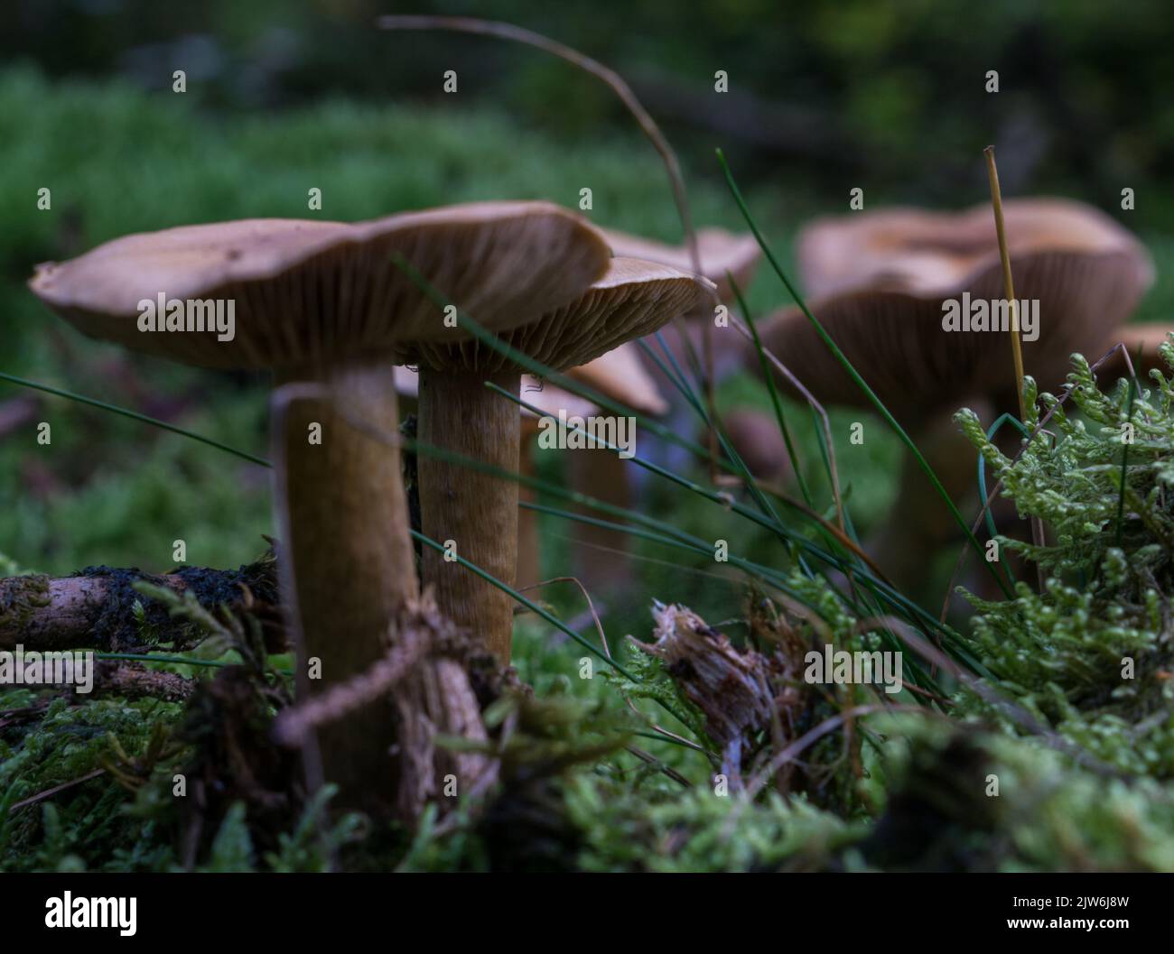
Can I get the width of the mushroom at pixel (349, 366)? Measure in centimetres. 7.1 cm.
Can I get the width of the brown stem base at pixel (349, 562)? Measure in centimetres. 1.6 cm.
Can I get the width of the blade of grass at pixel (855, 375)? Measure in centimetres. 0.1 cm.
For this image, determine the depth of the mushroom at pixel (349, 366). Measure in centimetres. 19.6 cm.
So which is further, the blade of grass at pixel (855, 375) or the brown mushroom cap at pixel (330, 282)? The blade of grass.
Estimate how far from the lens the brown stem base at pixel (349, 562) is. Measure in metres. 0.196 m.
